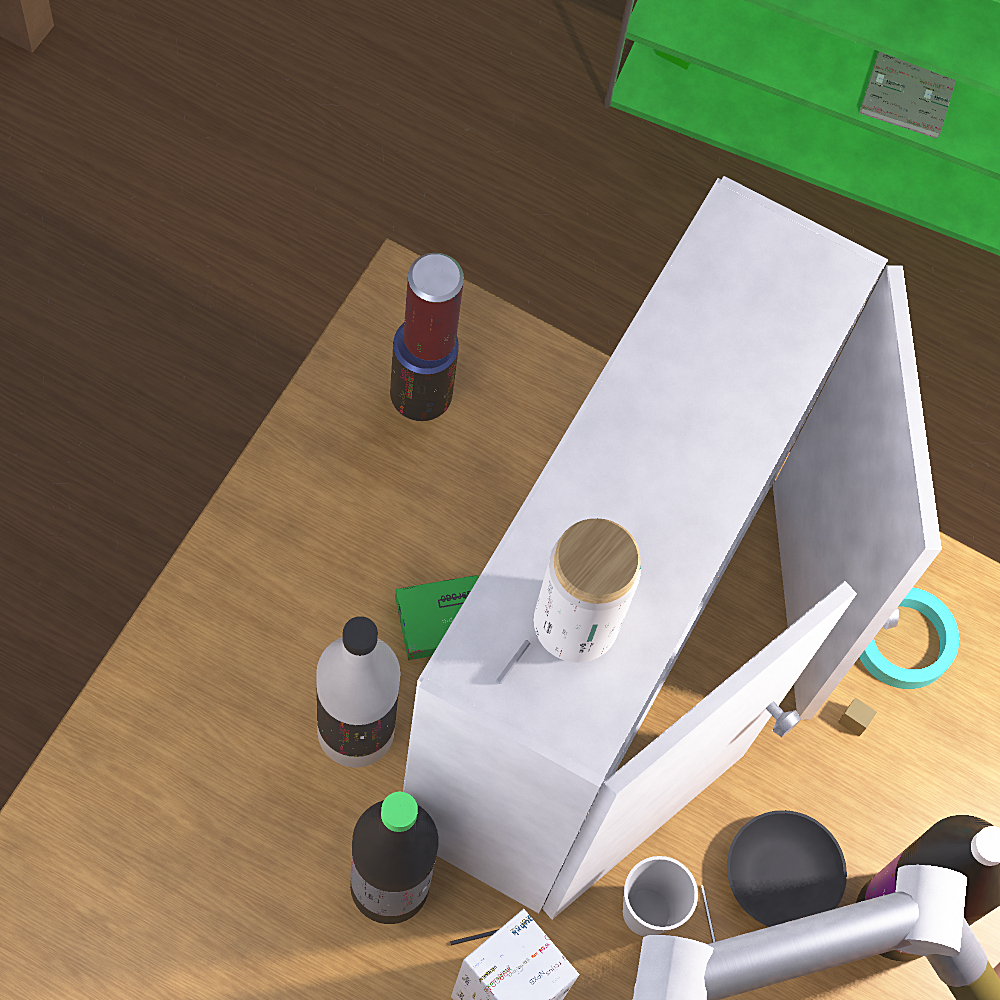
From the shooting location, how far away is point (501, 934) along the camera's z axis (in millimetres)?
1778

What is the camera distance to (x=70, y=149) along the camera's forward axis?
3.090 metres

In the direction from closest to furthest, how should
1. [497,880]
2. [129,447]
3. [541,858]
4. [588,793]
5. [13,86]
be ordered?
[588,793], [541,858], [497,880], [129,447], [13,86]

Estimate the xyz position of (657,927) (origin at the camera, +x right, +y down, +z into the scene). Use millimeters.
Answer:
(145, 394, 1905)

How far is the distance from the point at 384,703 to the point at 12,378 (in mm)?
1279

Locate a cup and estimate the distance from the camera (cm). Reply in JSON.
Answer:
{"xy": [658, 896], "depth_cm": 200.3}

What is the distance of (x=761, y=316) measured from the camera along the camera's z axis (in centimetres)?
170.7

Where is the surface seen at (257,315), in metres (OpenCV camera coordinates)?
(-0.353, -0.268, 3.009)

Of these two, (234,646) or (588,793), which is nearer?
(588,793)

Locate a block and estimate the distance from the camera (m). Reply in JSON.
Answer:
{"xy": [857, 717], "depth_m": 2.058}

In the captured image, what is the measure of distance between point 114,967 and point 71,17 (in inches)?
68.28

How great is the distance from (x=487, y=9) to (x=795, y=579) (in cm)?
147.2

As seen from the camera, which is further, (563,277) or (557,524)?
(563,277)

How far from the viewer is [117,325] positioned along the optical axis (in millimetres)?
2986

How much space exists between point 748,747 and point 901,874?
35.5cm

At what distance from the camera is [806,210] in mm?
3148

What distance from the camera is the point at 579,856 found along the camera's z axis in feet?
5.730

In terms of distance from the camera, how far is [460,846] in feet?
6.311

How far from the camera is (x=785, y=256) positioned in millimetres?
1730
